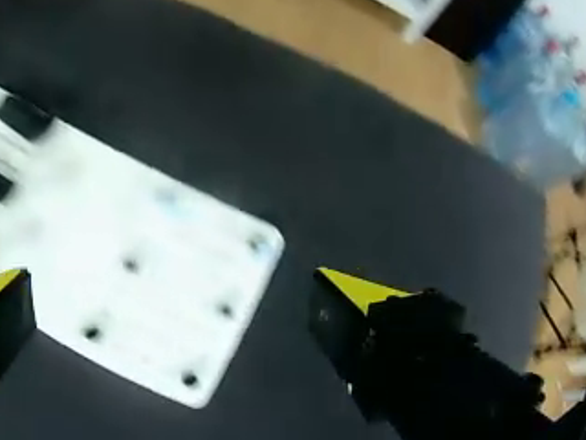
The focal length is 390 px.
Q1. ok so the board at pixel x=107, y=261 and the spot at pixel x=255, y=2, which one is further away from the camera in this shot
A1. the spot at pixel x=255, y=2

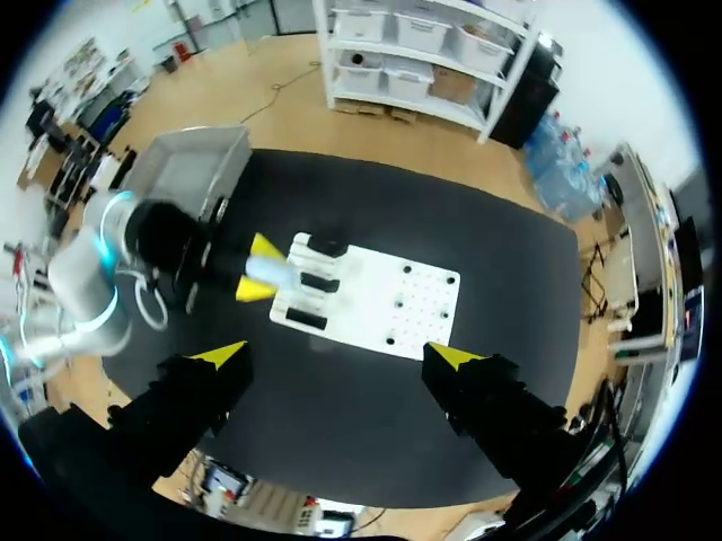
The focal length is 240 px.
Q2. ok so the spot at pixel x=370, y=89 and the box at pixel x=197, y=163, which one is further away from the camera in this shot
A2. the spot at pixel x=370, y=89

